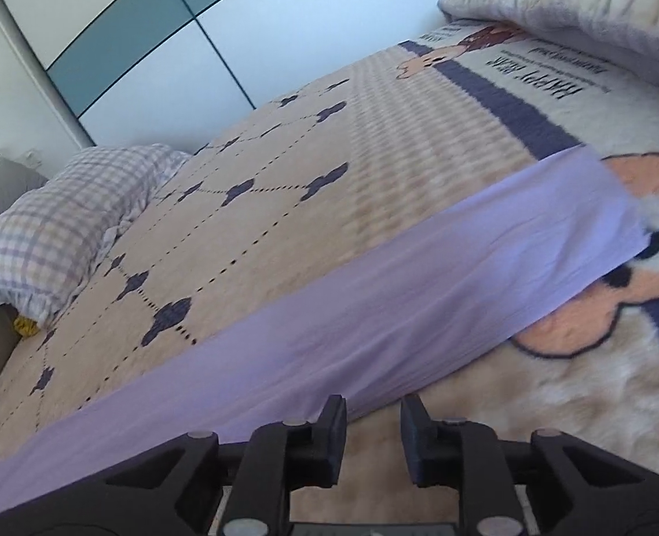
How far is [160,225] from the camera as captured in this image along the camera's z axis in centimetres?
74.3

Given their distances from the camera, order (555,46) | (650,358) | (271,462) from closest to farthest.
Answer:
(271,462) → (650,358) → (555,46)

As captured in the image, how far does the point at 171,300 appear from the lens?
1.382ft

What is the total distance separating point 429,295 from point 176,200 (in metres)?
0.737

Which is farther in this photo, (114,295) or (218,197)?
(218,197)

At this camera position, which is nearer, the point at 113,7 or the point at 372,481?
the point at 372,481

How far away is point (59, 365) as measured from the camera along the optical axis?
0.501m

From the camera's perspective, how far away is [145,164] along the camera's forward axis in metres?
1.112

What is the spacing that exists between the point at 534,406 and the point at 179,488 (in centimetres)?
12.0

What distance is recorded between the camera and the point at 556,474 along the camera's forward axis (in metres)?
0.062

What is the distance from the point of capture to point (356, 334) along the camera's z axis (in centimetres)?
18.4

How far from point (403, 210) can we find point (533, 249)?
135 millimetres

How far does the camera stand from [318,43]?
143.5cm

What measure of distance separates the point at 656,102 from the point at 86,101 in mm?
1995

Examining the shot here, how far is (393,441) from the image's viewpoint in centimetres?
15.6

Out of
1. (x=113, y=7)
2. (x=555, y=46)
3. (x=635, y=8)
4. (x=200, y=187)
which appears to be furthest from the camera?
(x=113, y=7)

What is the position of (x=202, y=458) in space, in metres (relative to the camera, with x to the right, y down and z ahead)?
(-0.026, 0.037, 0.077)

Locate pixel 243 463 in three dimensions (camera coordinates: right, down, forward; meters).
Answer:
(-0.017, 0.037, 0.076)

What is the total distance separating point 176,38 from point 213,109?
342 millimetres

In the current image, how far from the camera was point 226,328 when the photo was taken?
0.954ft

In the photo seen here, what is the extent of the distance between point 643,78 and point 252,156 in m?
0.627

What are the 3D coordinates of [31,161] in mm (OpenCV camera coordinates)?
(-1201, -444, 1392)

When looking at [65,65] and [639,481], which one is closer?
[639,481]
